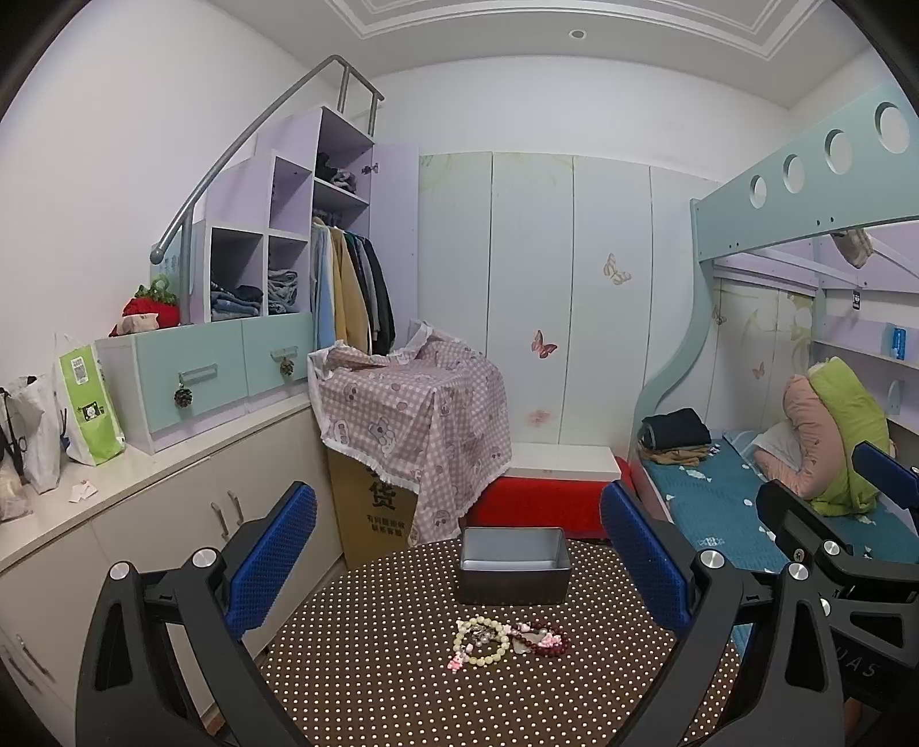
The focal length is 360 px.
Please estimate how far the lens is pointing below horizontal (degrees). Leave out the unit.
10
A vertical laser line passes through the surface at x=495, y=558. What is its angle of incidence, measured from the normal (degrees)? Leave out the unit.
1
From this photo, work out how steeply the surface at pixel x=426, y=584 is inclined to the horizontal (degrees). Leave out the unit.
0
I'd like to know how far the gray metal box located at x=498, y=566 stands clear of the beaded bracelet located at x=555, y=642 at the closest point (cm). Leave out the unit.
4.2
